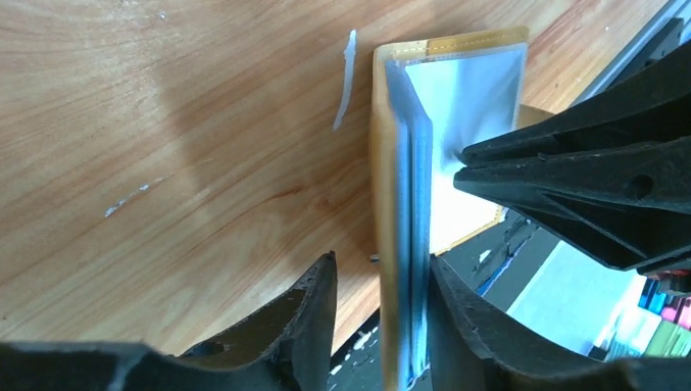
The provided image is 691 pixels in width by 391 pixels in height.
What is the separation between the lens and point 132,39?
0.11m

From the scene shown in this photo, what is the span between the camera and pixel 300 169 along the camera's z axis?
0.15m

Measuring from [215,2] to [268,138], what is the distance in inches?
1.59

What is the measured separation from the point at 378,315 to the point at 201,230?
113 millimetres

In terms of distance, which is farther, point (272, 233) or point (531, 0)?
point (531, 0)

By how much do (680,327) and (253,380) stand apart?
180.08 inches

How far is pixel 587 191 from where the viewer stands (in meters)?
0.13

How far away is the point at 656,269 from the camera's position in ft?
0.48

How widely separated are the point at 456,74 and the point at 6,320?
162mm

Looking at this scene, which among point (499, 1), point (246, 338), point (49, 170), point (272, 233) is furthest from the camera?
point (499, 1)

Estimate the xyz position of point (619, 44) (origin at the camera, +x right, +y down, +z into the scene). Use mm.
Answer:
(208, -115, 319)

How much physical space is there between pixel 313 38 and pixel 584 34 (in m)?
0.22

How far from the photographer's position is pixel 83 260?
0.12 meters

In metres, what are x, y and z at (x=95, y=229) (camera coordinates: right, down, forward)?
(-0.062, 0.009, 0.116)

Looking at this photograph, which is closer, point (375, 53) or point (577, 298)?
point (375, 53)

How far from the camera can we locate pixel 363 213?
0.601ft

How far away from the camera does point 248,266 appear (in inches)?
5.97

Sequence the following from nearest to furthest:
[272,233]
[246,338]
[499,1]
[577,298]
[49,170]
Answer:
1. [246,338]
2. [49,170]
3. [272,233]
4. [499,1]
5. [577,298]

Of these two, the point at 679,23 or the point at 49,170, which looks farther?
the point at 679,23

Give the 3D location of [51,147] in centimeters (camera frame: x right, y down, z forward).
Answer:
(-6.5, -1.1, 10.4)

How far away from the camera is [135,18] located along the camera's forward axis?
0.351ft

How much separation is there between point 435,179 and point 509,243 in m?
0.14

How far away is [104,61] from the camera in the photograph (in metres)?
0.11
